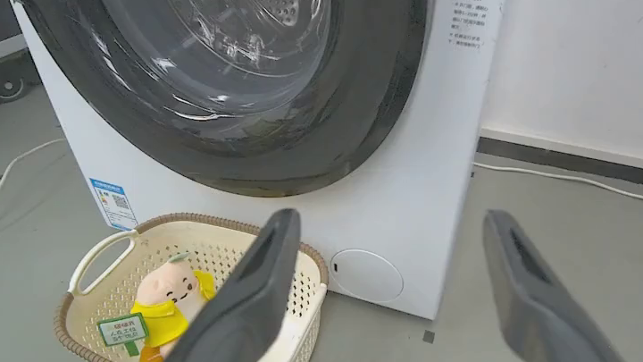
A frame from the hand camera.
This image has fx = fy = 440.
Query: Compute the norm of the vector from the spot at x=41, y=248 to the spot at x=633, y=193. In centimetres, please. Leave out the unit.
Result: 120.7
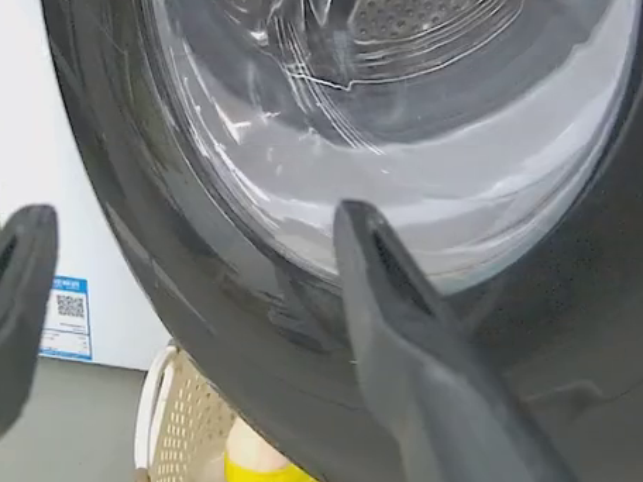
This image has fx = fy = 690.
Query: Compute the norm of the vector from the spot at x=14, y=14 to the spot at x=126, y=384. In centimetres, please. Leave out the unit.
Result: 40.3
